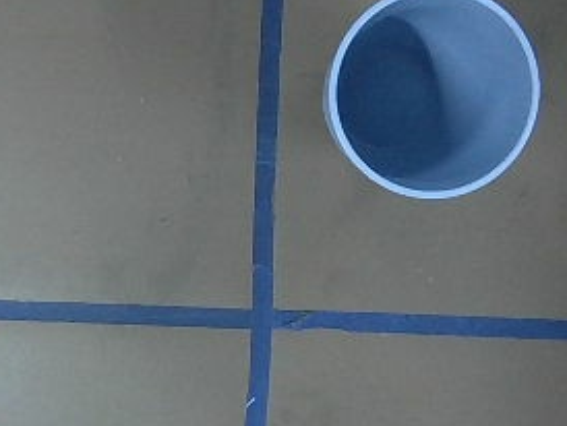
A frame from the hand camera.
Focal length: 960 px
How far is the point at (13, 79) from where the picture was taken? Looks like 45.2 cm.
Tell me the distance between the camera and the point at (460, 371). Roughly 47.8 cm from the viewpoint.
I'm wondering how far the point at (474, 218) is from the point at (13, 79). About 23.3 cm apart.
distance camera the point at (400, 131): About 46.2 cm.
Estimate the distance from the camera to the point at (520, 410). About 48.2 cm.
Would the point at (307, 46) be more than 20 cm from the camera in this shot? Yes
